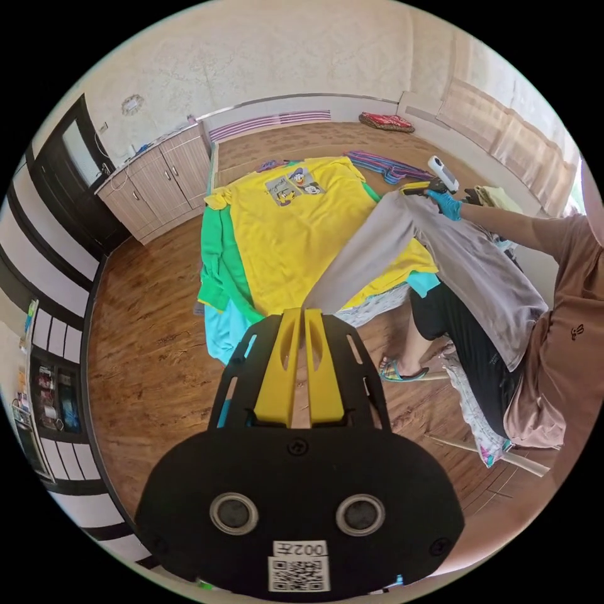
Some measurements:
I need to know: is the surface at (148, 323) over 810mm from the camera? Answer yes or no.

yes

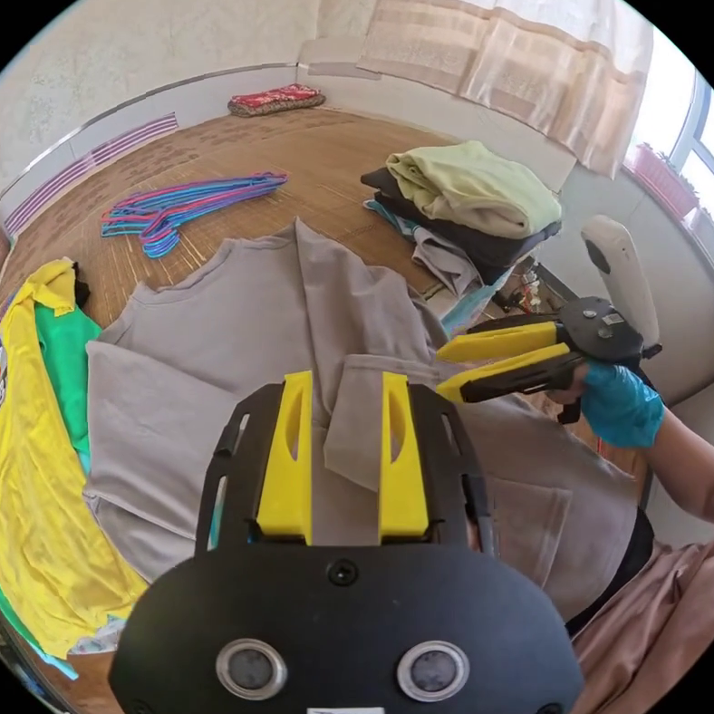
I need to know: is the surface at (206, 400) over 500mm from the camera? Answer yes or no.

no

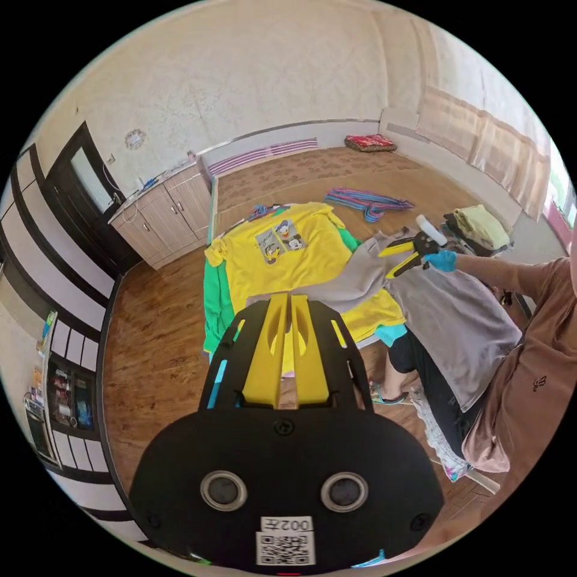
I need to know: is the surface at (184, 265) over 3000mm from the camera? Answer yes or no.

no

